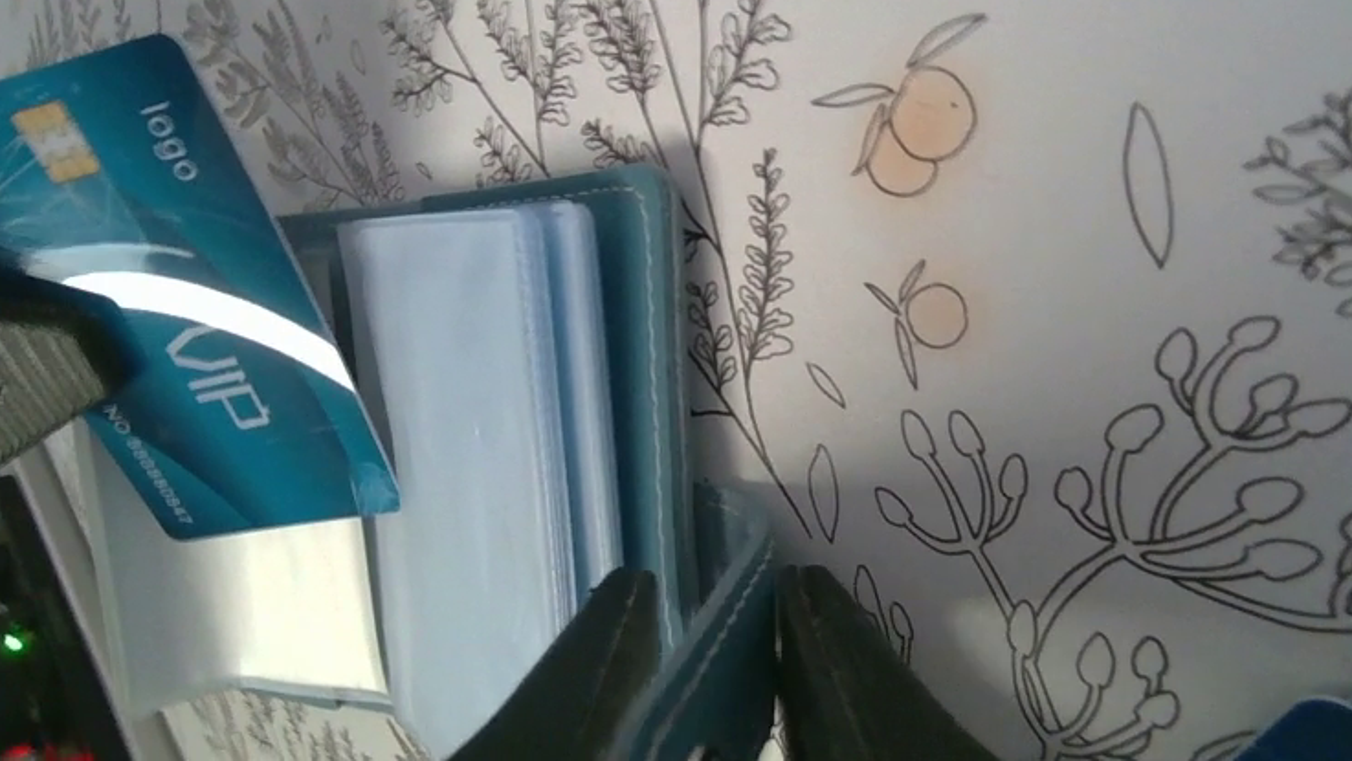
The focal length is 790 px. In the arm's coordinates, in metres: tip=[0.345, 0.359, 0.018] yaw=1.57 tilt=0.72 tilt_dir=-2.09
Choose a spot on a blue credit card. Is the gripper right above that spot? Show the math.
Blue credit card: pixel (96, 197)
Where the gripper would land: (766, 586)
Gap right in the image ≈ -0.097 m
Gap up in the image ≈ 0.053 m
Image right, in the arm's axes = (cos(yaw), sin(yaw)) = (cos(1.57), sin(1.57)) = (0.001, 1.000)
Image up, in the arm's axes = (-sin(yaw), cos(yaw)) = (-1.000, 0.001)
Move = gap right × image right + gap up × image up = -0.097 × (0.001, 1.000) + 0.053 × (-1.000, 0.001) = (-0.053, -0.097) m
Target = tip + move = (0.345, 0.359) + (-0.053, -0.097) = (0.292, 0.262) m
Distance to move = √((-0.053)² + (-0.097)²) = 0.111 m
Lined up (within 0.02 m)? 0.111 ≥ 0.02, so no
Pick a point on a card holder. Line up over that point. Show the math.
Card holder: pixel (443, 270)
Where the gripper would land: (766, 586)
Gap right in the image ≈ -0.046 m
Gap up in the image ≈ 0.041 m
Image right, in the arm's axes = (cos(yaw), sin(yaw)) = (cos(1.57), sin(1.57)) = (0.001, 1.000)
Image up, in the arm's axes = (-sin(yaw), cos(yaw)) = (-1.000, 0.001)
Move = gap right × image right + gap up × image up = -0.046 × (0.001, 1.000) + 0.041 × (-1.000, 0.001) = (-0.041, -0.046) m
Target = tip + move = (0.345, 0.359) + (-0.041, -0.046) = (0.304, 0.313) m
Distance to move = √((-0.041)² + (-0.046)²) = 0.062 m
Lined up to begin with (within 0.02 m)? 0.062 ≥ 0.02, so no
